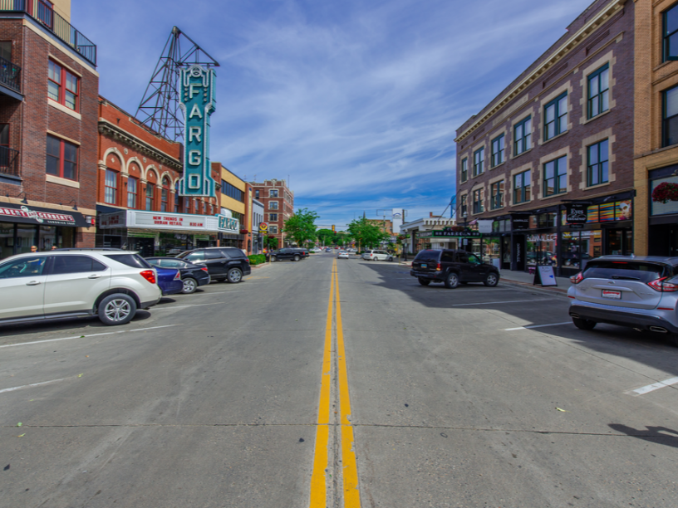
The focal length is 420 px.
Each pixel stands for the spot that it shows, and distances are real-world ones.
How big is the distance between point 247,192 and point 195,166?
25184mm

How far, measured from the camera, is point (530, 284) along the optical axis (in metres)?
19.5

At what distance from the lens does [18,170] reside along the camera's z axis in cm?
1570

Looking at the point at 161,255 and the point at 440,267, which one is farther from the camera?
the point at 161,255

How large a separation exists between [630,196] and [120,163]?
26145 millimetres

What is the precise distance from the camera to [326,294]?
603 inches

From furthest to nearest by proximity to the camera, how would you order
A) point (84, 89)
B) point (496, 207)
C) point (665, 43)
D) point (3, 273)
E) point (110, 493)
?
point (496, 207)
point (84, 89)
point (665, 43)
point (3, 273)
point (110, 493)

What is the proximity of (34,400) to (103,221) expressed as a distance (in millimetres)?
20904

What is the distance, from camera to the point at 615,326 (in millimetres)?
9594

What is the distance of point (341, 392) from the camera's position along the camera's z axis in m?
5.03

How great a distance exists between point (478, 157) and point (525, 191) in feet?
28.2

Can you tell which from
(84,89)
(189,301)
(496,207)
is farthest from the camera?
(496,207)

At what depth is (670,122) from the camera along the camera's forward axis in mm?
15930

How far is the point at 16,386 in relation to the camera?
5.26 meters

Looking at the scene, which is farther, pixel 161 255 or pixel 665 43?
pixel 161 255

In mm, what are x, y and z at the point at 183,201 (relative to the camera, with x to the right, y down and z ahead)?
(-12567, -4274, 33484)

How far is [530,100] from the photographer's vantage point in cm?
2616

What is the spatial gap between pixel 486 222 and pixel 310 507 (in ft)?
93.8

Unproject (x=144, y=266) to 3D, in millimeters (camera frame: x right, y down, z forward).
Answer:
(-4591, 278, 9851)

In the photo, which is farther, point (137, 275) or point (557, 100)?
point (557, 100)

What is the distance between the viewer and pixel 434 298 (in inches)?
569

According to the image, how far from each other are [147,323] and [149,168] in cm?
2134

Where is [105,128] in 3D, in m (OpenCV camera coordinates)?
(-12.81, -6.93, 22.63)
